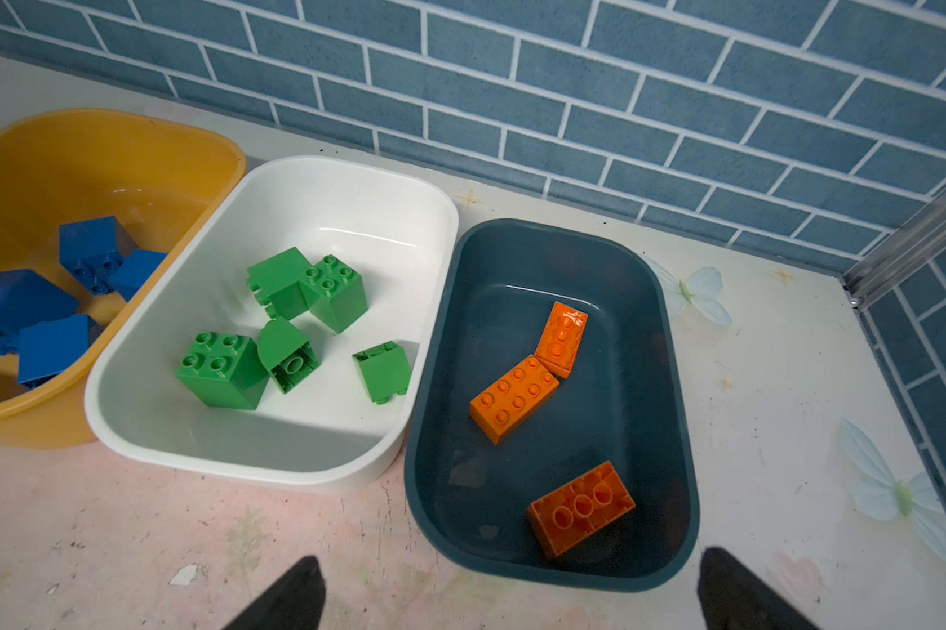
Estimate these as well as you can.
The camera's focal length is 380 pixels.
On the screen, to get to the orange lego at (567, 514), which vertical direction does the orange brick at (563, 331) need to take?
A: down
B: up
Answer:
A
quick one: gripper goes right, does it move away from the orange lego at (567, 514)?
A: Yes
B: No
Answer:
B
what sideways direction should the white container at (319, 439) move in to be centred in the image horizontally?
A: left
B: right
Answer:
B
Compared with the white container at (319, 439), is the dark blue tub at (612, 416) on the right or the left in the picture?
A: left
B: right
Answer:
B
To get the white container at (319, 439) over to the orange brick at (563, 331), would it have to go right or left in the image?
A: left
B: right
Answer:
B
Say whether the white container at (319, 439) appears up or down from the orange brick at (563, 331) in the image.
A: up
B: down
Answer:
B
